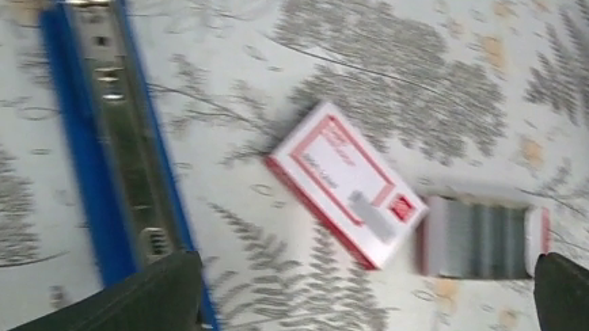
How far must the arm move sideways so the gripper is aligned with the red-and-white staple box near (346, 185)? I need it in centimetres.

Left by 1.1 cm

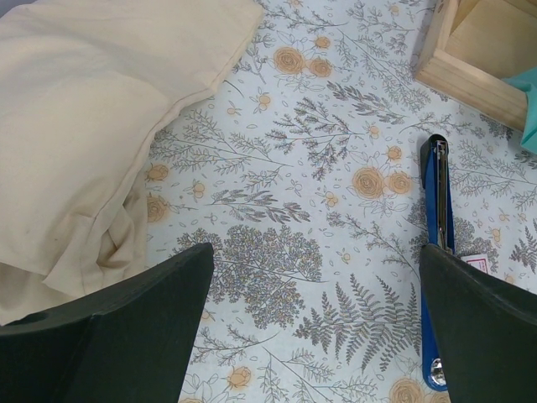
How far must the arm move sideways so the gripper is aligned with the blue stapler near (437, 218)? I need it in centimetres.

Right by 13.4 cm

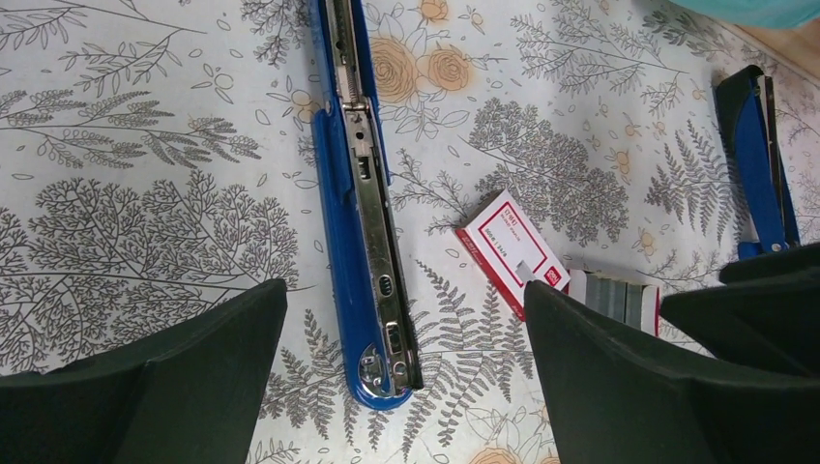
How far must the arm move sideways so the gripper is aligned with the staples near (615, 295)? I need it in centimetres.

Right by 13.3 cm

